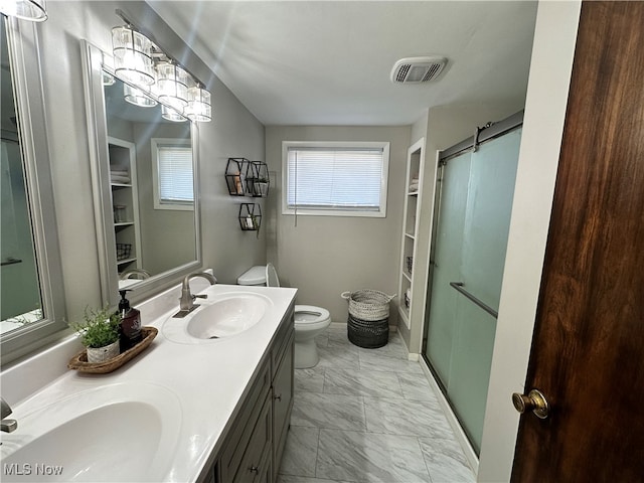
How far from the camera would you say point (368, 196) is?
2.78 metres

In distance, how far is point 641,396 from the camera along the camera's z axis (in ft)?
1.38

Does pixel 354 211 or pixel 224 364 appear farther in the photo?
pixel 354 211

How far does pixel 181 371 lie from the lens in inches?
30.7

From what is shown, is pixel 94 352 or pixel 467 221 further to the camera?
pixel 467 221

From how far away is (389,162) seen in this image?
266 cm

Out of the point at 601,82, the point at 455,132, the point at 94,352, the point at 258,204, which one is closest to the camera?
the point at 601,82

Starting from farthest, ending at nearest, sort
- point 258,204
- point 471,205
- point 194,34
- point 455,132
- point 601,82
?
1. point 258,204
2. point 455,132
3. point 471,205
4. point 194,34
5. point 601,82

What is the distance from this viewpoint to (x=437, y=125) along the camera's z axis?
2.07m

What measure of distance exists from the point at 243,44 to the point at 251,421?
5.58 ft

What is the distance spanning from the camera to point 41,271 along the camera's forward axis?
720 millimetres

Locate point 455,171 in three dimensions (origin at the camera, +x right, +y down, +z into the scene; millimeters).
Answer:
(964, -505, 1830)

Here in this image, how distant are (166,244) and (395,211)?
218 cm

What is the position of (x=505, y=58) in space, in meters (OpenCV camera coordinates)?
(1.01, -1.01, 1.39)

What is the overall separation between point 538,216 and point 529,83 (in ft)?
1.53

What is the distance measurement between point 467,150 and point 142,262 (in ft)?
6.37

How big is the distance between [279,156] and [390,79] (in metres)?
1.44

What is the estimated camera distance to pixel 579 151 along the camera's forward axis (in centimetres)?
57

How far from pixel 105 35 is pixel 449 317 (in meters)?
2.33

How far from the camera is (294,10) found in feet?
3.57

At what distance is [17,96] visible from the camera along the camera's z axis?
646mm

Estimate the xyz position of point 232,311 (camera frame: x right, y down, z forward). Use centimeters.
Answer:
(-50, 39, 142)
